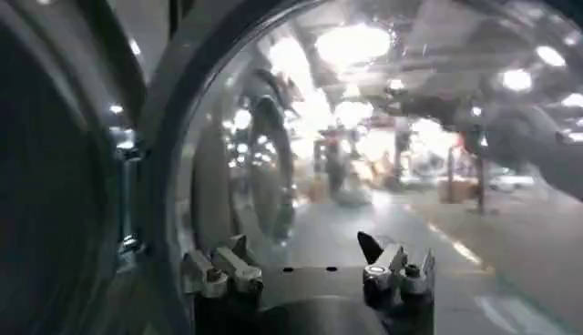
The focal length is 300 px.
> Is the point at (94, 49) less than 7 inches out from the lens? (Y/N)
N
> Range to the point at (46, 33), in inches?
The point at (46, 33) sits about 11.4 inches away.
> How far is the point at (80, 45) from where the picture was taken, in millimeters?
It's 316 millimeters away.
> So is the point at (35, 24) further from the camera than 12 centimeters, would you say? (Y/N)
Y
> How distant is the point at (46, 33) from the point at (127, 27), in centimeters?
approx 8.7 centimeters
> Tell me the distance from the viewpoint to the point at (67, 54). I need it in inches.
I'd estimate 12.1 inches.
